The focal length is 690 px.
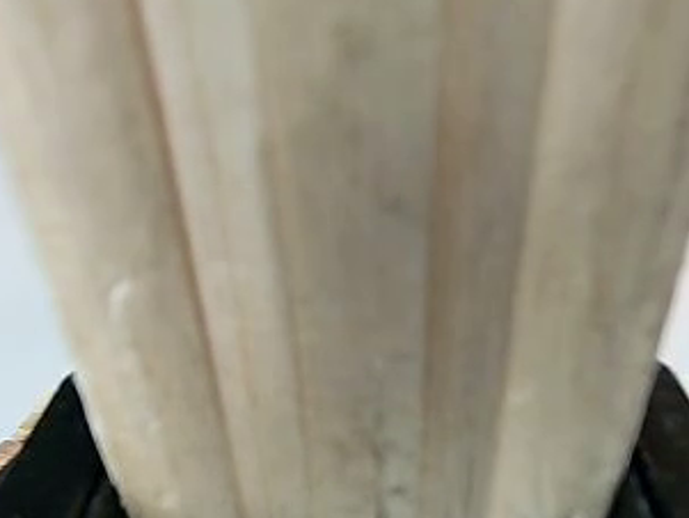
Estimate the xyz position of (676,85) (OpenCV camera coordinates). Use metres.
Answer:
(0.021, -0.011, 0.044)

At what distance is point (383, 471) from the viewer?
0.057 m

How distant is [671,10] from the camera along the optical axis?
4.2cm

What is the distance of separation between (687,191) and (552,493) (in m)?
0.027

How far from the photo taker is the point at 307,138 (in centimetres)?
4.6

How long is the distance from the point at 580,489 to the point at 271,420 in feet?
0.089

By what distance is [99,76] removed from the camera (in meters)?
0.045

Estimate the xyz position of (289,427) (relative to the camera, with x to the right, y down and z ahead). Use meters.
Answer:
(-0.004, 0.014, 0.056)

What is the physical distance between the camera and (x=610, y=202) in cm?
4.8

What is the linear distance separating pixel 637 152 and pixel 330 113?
20 millimetres

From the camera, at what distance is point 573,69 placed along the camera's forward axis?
4.4 cm

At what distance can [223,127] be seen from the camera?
0.046 m

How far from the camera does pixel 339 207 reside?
48mm

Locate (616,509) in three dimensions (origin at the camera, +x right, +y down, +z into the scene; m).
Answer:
(0.024, 0.022, 0.060)

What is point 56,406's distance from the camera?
68 millimetres
